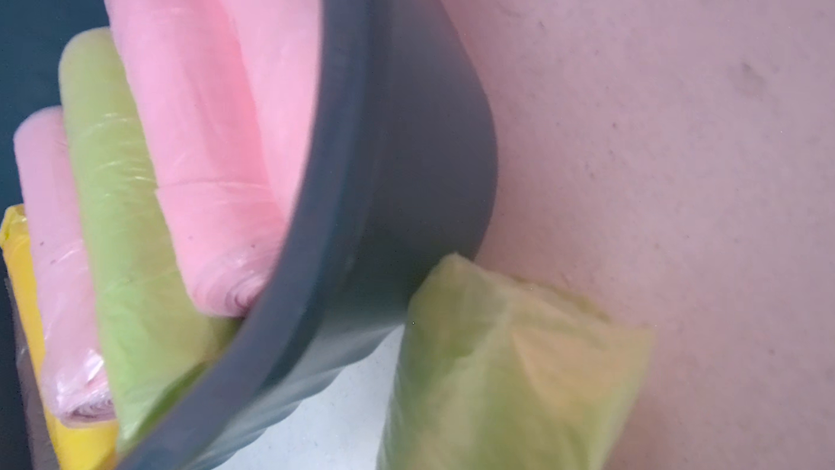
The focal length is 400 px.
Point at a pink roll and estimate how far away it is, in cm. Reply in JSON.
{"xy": [72, 380], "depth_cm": 15.1}
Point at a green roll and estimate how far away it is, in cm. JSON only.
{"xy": [162, 342], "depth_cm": 12.7}
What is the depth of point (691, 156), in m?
0.088
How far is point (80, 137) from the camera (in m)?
0.151
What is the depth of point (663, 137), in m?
0.090
